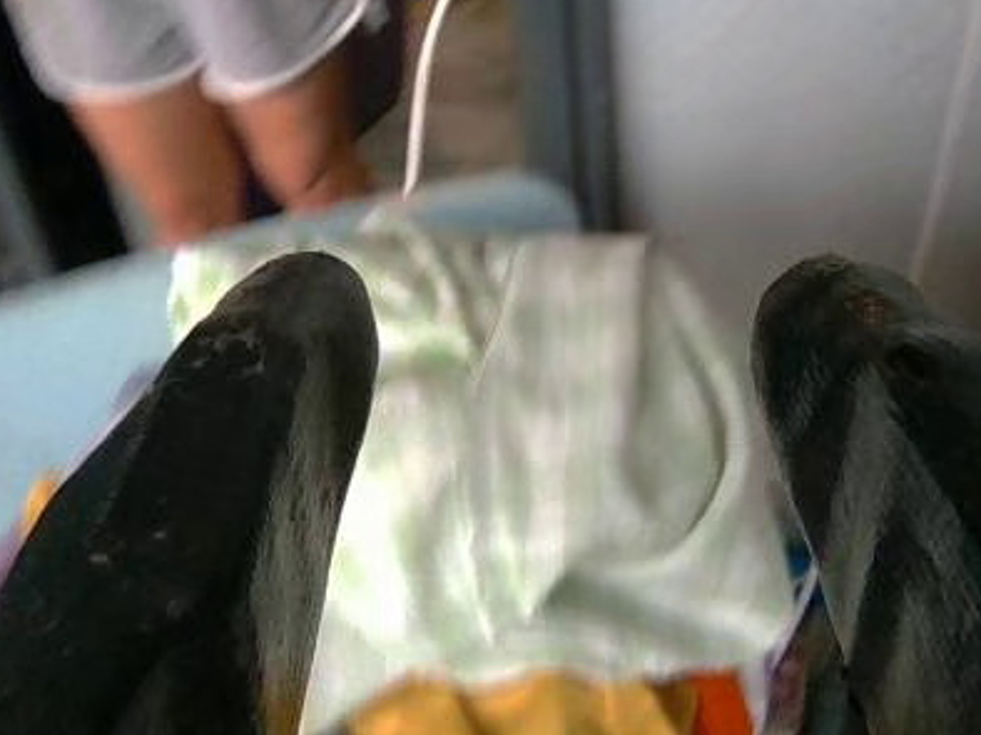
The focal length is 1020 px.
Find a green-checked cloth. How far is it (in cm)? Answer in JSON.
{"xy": [561, 509], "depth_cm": 29.1}
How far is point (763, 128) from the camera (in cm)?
84.1
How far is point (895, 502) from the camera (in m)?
0.07
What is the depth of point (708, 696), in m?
0.33
